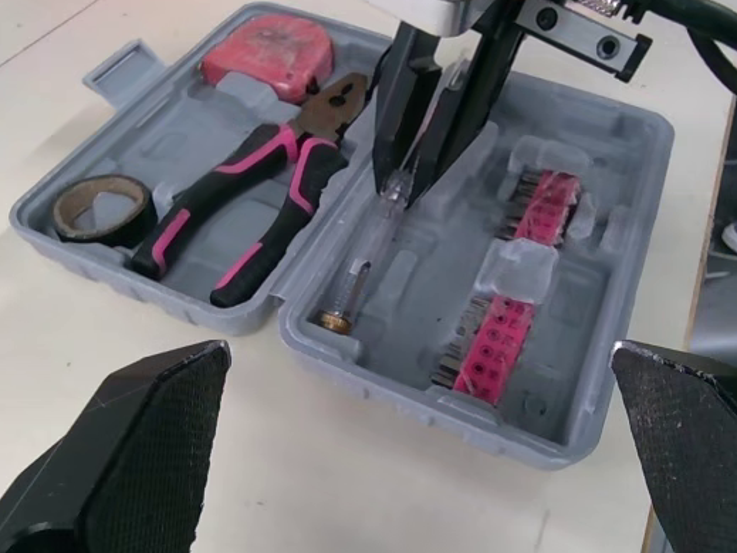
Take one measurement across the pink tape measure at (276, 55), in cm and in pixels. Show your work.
Actual size ≈ 6.2 cm
Edges: (221, 42), (331, 68)
Apparent size = √((331 − 221)² + (68 − 42)²) = 113 px
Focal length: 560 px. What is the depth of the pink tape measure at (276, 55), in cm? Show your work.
Distance from the camera = focal length × actual size / apparent size = 560 × 6.2 / 113 = 30.7 cm
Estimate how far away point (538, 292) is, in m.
0.22
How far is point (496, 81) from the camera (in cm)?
19.3
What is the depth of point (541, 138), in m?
0.27
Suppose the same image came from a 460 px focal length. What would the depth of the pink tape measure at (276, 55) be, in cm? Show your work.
Distance from the camera = focal length × actual size / apparent size = 460 × 6.2 / 113 = 25.2 cm
